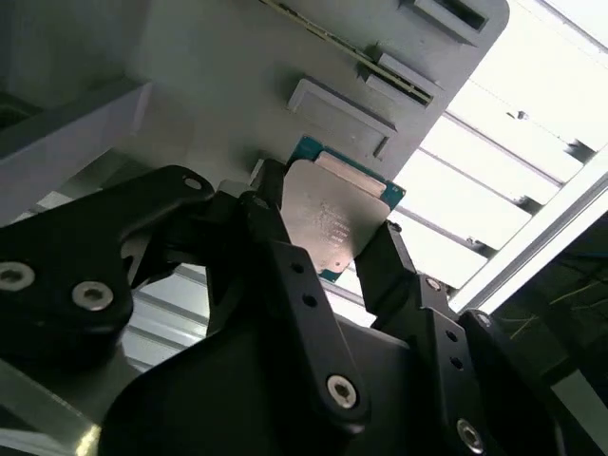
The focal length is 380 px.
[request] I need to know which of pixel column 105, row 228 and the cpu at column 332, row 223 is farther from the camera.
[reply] The cpu at column 332, row 223
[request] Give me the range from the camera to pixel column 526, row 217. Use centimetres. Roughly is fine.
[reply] Approx. 24 centimeters
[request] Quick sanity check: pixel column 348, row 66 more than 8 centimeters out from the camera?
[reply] Yep
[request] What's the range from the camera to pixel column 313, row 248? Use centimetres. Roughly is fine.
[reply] Approx. 15 centimeters
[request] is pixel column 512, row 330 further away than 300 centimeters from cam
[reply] Nope
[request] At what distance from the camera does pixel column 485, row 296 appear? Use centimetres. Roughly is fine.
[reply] Approx. 27 centimeters
